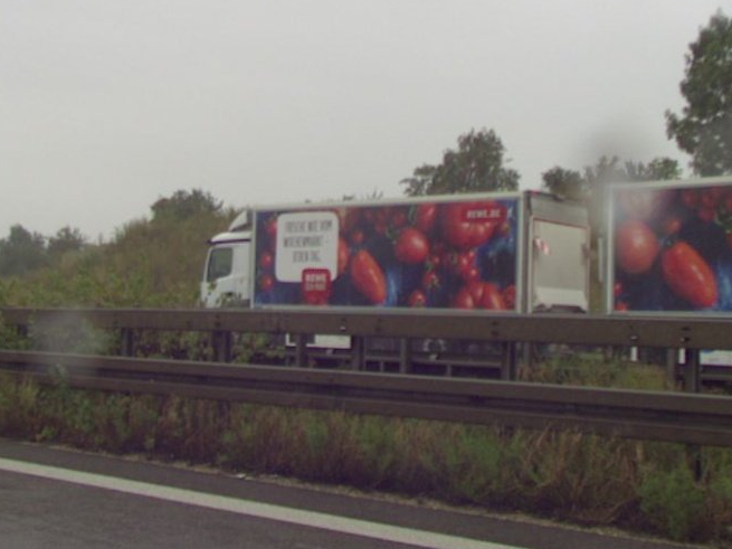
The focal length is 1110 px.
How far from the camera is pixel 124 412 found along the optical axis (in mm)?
9852

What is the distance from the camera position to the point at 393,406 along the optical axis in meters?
8.06

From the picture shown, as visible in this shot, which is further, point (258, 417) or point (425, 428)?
point (258, 417)

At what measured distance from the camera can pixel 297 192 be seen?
25070 mm

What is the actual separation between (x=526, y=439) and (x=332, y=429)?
1.38 metres

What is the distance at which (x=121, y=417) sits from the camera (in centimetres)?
969

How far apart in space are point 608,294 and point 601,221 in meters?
1.30

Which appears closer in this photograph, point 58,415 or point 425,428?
point 425,428

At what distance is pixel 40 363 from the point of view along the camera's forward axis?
1046 centimetres

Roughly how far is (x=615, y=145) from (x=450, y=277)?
4467mm

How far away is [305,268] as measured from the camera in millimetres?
25742

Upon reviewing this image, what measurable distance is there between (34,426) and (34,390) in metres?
0.35

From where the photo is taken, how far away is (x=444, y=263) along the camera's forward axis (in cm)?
2307

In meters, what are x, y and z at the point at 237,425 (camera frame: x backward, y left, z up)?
(-9.23, 1.08, -1.22)

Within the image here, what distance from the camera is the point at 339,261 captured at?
24947 mm

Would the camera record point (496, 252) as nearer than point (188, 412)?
No

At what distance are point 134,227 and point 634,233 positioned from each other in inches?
1496

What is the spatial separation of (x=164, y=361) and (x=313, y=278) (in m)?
14.1

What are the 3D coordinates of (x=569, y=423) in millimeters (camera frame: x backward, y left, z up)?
(-7181, -1267, -914)

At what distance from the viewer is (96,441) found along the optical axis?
9619 millimetres

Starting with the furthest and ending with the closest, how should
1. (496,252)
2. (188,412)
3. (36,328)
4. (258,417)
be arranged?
1. (496,252)
2. (36,328)
3. (188,412)
4. (258,417)

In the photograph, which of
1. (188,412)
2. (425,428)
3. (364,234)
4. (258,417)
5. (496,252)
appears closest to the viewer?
(425,428)

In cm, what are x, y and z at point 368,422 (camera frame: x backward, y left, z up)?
(-808, 0, -103)
